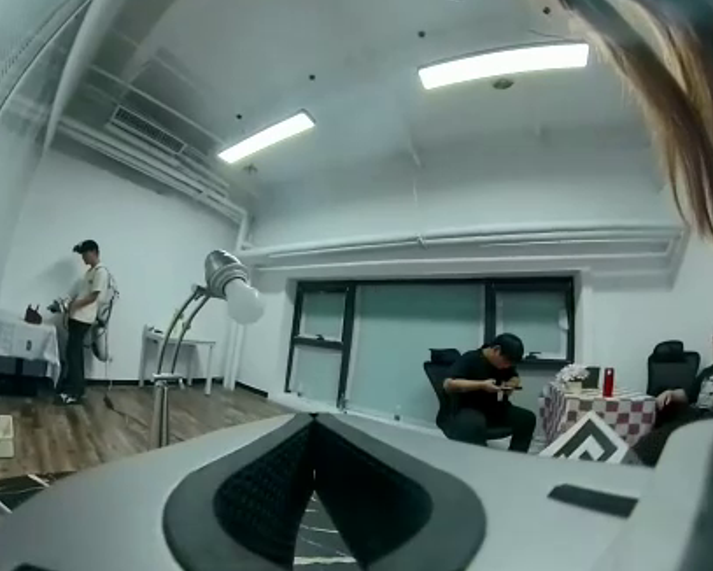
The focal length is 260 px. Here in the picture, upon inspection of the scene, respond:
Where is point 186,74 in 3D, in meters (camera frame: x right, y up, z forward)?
(-1.646, 2.201, 1.926)

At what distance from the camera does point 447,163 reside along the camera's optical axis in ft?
9.76

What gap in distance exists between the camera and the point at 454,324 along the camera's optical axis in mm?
3027

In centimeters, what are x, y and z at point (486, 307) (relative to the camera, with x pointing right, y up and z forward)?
(144.4, -23.9, 286.7)

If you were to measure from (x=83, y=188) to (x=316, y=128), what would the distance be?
2891 millimetres

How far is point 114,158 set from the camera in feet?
6.95

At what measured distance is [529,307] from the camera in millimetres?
2703

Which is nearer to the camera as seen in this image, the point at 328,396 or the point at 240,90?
the point at 240,90

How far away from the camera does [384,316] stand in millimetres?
3414

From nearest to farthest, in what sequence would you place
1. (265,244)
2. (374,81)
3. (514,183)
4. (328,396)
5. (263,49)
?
(263,49)
(374,81)
(514,183)
(328,396)
(265,244)

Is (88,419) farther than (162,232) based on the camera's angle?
No

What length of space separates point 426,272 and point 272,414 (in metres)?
2.45

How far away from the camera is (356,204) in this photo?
3.38 m

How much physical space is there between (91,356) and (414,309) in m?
3.96

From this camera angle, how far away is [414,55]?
193.0 centimetres

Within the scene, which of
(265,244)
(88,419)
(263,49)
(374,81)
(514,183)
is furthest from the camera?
(265,244)

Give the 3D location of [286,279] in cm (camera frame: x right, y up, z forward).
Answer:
(-102.3, 9.2, 377.8)

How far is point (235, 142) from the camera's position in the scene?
2334mm

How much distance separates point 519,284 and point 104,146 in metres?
4.86

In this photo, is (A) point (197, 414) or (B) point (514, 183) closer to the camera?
(A) point (197, 414)

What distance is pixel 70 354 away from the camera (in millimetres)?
1640

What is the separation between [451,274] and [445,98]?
1.83m

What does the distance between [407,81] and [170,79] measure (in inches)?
96.18
